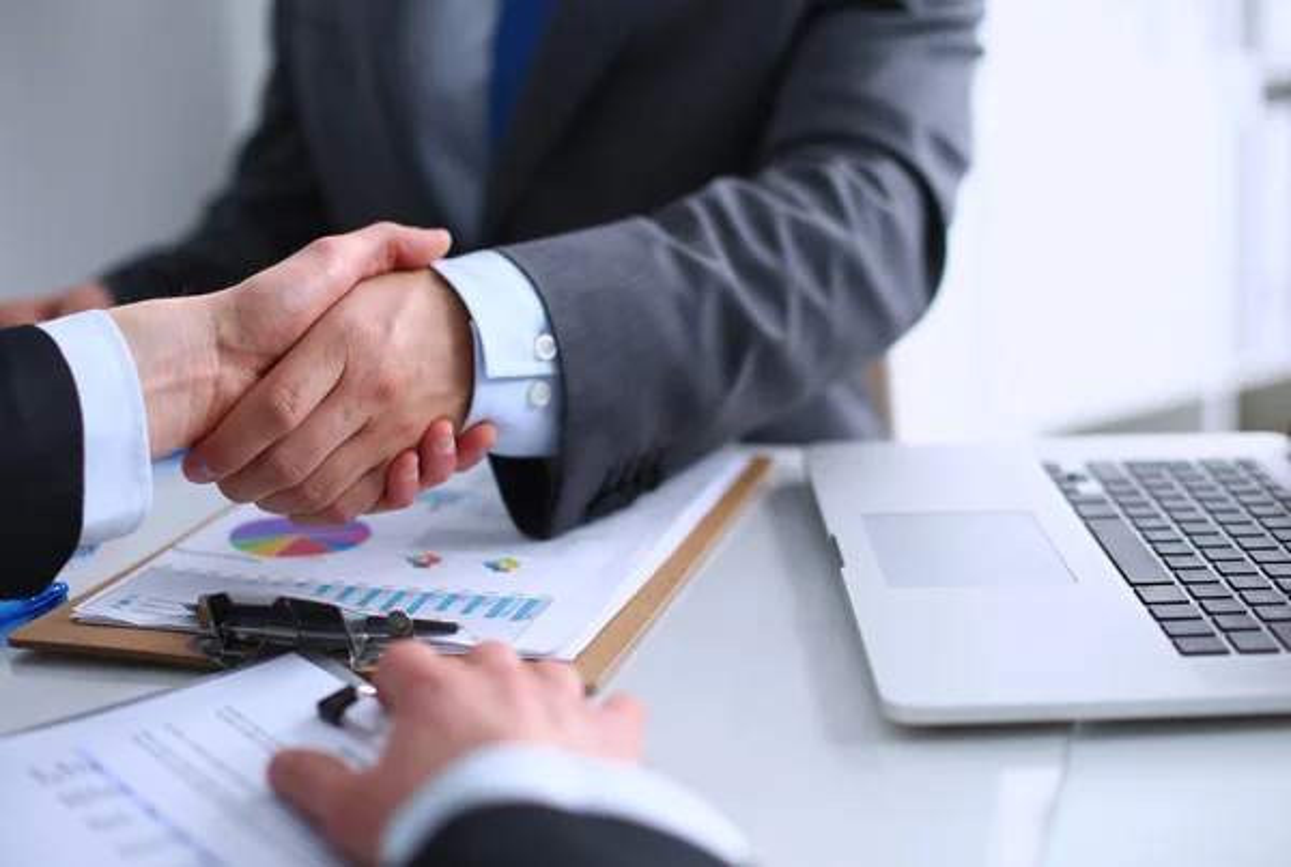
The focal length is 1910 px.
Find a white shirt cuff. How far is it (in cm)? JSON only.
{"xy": [108, 424], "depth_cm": 69.2}
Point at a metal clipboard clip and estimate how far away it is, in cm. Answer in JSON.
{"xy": [300, 629], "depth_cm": 69.1}
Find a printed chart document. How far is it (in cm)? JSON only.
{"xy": [431, 562], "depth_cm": 78.3}
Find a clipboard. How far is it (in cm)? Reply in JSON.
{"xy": [584, 663], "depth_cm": 69.1}
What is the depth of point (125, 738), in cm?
62.8
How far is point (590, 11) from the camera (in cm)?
103.3
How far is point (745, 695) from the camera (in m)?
0.685
